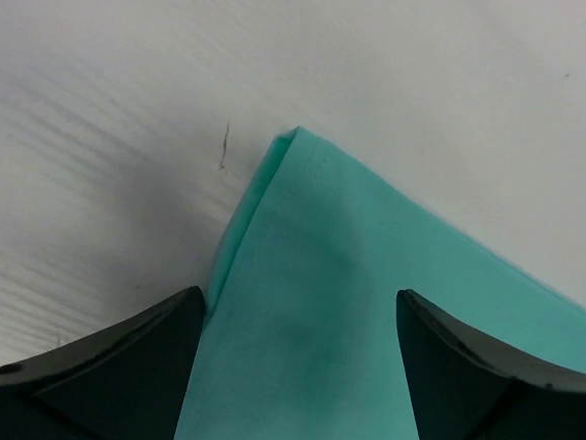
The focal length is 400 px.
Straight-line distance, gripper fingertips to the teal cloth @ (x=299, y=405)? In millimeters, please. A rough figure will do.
61
